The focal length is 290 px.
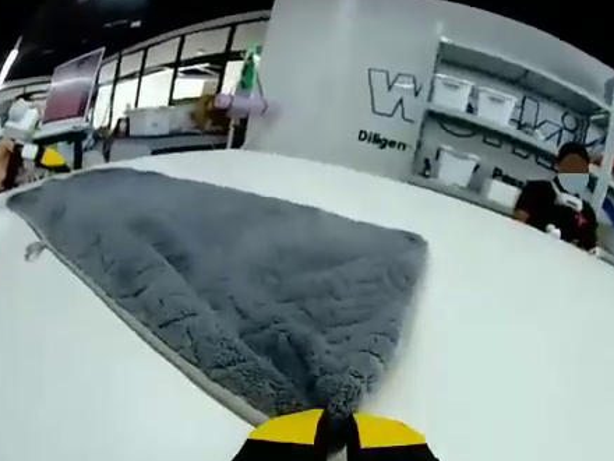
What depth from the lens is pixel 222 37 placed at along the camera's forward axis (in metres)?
3.547

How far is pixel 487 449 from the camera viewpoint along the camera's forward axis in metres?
0.091

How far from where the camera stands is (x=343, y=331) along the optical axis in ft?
0.541

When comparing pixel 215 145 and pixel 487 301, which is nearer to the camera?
pixel 487 301

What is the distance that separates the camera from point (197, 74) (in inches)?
152.11

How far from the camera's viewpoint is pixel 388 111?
2.537m

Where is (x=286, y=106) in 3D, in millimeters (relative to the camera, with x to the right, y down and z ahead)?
(-216, -1248, 2792)

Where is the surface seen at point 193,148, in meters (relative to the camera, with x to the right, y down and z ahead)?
(-1.038, -0.774, 2.512)

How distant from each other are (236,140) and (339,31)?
4.973ft

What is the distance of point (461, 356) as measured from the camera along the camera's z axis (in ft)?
0.522

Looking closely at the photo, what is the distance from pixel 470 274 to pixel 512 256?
195mm

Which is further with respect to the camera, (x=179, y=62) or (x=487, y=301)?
(x=179, y=62)

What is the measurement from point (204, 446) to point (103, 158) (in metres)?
3.017

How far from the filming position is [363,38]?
2.399m

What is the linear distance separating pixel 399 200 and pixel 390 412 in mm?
596

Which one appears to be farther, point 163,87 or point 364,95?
point 163,87

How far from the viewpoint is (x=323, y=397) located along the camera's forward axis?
0.119 m

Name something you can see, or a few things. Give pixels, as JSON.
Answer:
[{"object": "towel", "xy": [230, 271]}]
